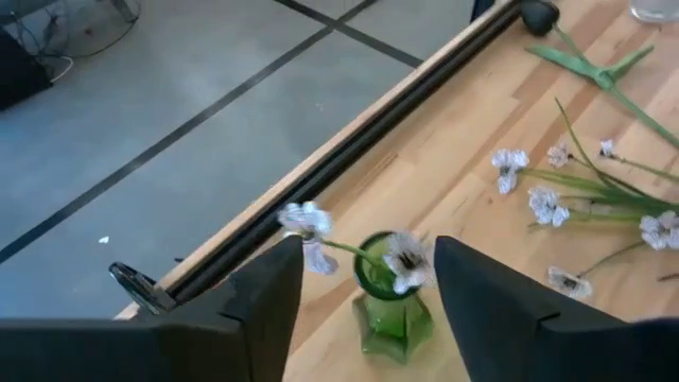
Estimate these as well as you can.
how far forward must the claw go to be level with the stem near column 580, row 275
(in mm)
141mm.
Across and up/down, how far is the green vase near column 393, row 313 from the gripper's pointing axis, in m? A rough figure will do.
Right: 0.02m, down: 0.08m.
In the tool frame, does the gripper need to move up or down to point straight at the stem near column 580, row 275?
Down.
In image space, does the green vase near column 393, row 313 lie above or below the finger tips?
Below.
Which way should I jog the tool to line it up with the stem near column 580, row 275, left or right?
Right.
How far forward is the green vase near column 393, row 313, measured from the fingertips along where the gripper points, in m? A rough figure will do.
0.07m.
